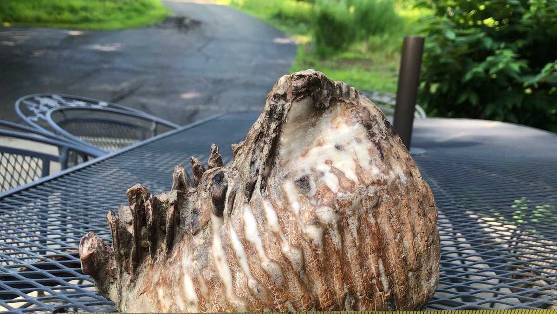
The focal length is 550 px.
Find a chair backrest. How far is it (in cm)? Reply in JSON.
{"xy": [54, 101], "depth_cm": 144.0}
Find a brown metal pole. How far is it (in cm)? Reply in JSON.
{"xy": [407, 87], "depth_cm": 116.6}
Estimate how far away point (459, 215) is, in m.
0.919
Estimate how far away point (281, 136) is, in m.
0.674
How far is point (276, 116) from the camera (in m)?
0.676
